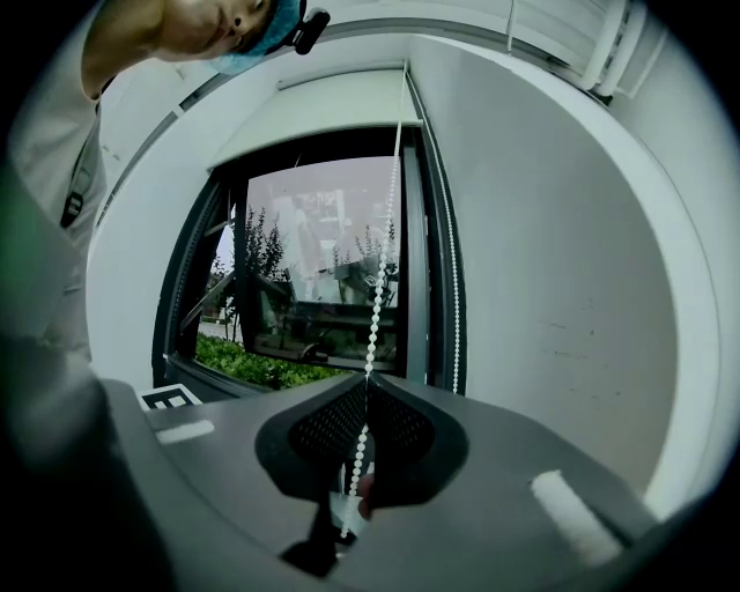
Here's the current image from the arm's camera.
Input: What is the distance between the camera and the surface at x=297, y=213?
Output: 57.4 cm
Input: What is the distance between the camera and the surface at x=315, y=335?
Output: 63.8 cm
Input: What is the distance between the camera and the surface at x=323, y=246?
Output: 58.5 cm
